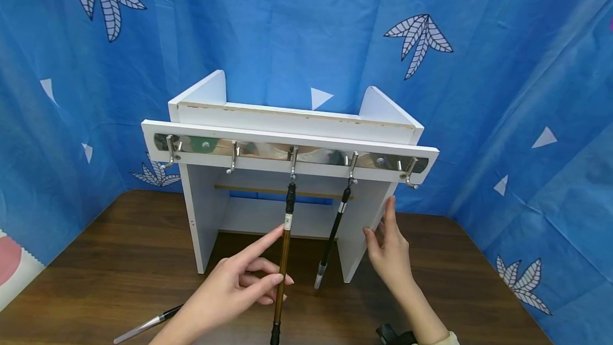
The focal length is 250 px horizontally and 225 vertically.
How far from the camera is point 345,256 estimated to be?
0.605m

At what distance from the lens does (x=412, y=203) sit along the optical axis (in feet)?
2.525

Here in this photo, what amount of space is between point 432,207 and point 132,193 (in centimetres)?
89.1

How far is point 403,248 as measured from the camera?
405 millimetres

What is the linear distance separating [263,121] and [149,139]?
14.6cm

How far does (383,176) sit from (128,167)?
659 millimetres

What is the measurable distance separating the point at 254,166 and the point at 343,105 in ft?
1.056

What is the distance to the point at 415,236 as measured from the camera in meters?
0.705

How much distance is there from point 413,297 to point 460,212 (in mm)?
537

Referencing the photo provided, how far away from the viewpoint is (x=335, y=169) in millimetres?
355

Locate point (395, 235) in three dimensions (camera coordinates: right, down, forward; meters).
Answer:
(0.140, 0.111, 0.405)

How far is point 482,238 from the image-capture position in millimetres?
698

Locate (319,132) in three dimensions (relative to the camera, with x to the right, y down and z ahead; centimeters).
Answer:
(1.6, -5.7, 32.2)

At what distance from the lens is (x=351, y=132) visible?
1.073ft

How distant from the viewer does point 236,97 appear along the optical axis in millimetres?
549

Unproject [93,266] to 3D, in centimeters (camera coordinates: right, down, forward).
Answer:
(-44.3, 21.6, 49.7)

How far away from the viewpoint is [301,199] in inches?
29.28
